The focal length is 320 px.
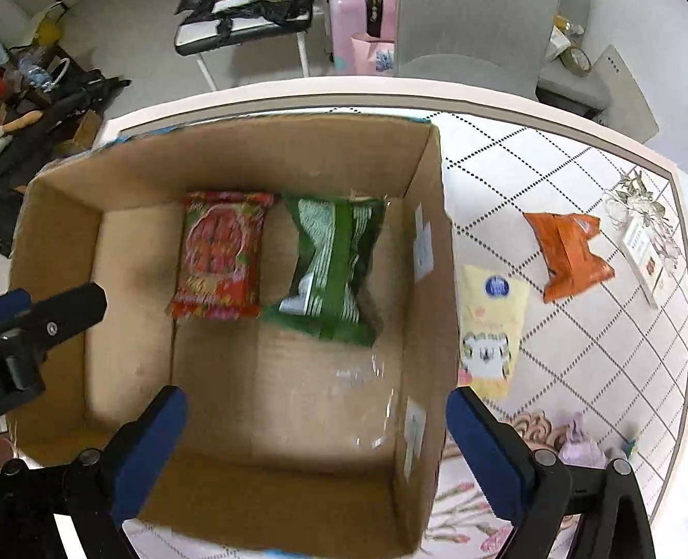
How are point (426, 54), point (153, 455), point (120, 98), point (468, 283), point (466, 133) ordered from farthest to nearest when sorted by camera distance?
point (120, 98) → point (426, 54) → point (466, 133) → point (468, 283) → point (153, 455)

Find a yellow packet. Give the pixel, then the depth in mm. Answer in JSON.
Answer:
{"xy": [490, 330], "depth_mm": 208}

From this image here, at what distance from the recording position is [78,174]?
187mm

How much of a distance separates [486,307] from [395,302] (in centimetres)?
7.3

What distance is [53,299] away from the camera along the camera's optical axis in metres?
0.08

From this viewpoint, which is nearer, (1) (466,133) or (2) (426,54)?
(1) (466,133)

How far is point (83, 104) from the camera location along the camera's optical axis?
0.95 meters

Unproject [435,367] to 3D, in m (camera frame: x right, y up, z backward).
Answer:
(0.051, -0.047, -0.165)

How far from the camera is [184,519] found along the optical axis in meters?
0.14

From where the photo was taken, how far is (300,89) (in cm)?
29.0

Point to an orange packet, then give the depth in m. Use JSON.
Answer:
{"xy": [567, 253], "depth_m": 0.218}

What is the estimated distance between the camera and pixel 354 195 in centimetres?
26.0

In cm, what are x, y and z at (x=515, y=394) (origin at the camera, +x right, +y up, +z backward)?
(15.8, -10.0, -24.4)

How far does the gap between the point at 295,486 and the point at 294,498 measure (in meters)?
0.02

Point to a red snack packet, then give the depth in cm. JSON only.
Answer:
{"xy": [220, 253], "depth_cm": 23.5}

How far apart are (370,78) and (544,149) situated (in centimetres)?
20.4

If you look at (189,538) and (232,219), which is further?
(232,219)

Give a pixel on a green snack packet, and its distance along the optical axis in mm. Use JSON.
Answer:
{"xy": [333, 263], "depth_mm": 206}

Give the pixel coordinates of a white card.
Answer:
(648, 253)

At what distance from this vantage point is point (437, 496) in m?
0.23

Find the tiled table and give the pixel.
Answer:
(601, 361)

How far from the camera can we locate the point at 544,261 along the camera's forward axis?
0.26m

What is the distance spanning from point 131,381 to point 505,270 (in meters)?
0.36
